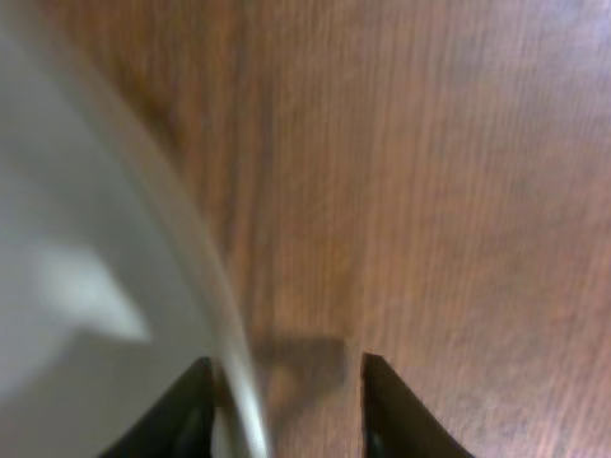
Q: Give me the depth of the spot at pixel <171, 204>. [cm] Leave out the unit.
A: 9.1
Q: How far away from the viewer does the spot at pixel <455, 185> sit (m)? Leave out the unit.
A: 0.088
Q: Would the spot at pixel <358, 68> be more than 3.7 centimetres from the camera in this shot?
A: yes
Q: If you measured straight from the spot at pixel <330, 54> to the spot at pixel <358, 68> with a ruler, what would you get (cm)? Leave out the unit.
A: 0.6
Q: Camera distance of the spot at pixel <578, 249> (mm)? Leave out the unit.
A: 92
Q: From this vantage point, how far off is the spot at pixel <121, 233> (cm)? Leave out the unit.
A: 9.5
